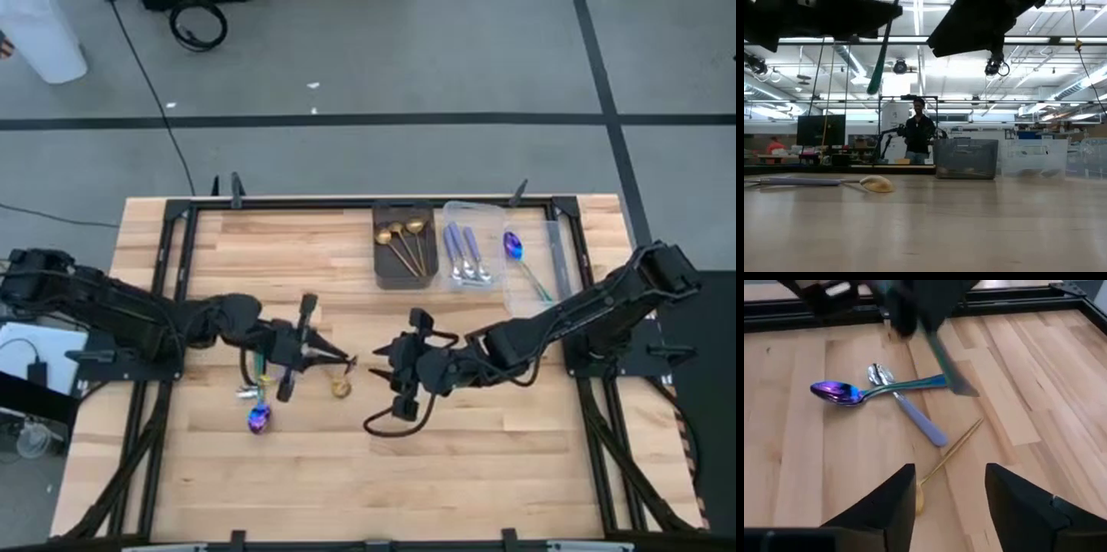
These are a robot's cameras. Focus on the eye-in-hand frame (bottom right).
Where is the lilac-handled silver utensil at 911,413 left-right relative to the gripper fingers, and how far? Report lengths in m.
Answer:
Roughly 0.036 m left.
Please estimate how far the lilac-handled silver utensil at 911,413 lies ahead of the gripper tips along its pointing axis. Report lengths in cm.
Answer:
About 23.7 cm.
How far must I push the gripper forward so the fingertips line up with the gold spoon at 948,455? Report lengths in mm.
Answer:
The gold spoon at 948,455 is 186 mm ahead.
